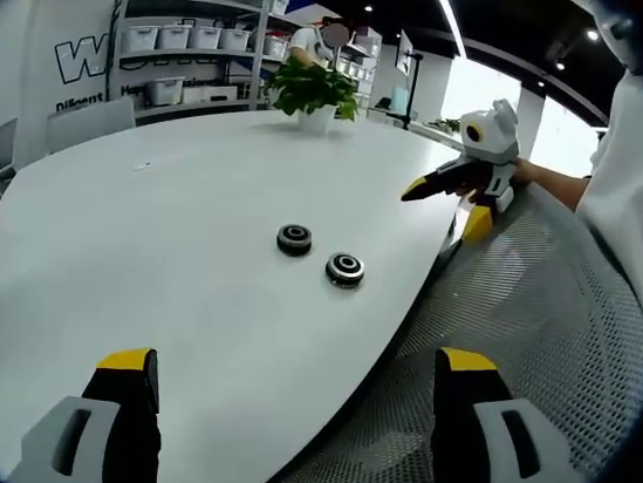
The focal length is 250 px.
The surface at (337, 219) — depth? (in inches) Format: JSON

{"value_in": 15.2}

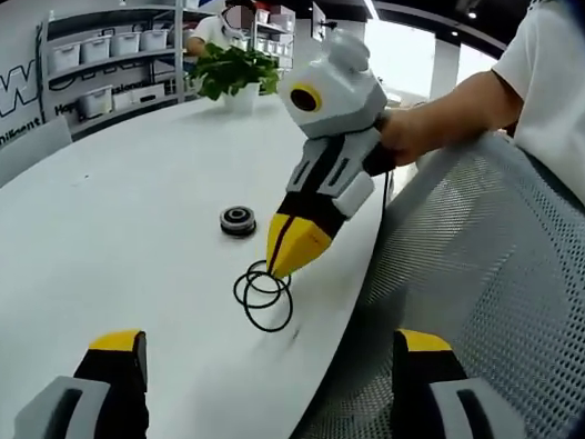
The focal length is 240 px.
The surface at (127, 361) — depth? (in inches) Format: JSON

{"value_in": 2.5}

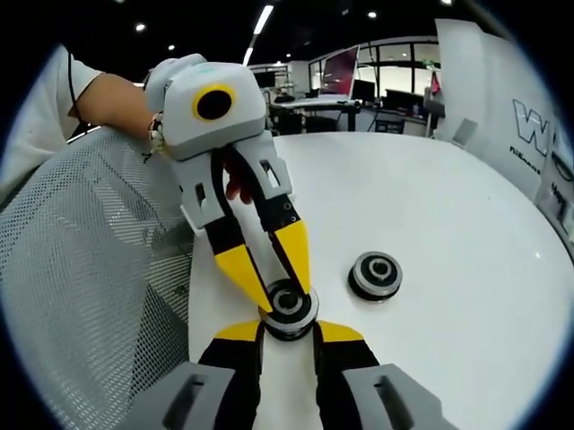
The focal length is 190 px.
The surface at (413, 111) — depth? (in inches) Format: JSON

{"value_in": 66.4}

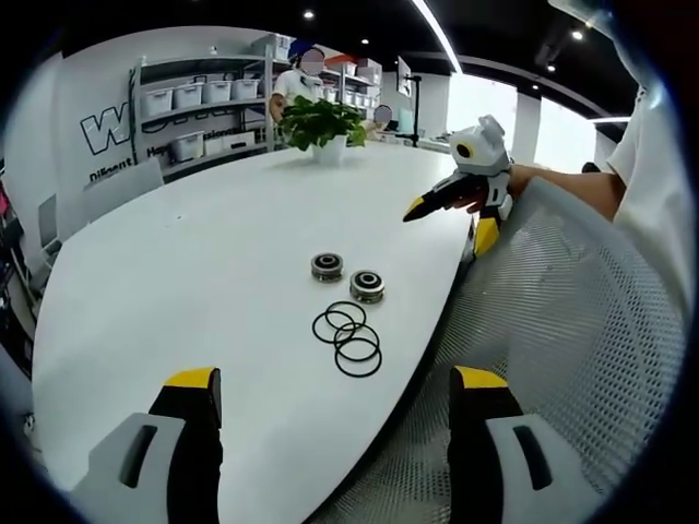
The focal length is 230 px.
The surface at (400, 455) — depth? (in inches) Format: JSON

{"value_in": 5.1}

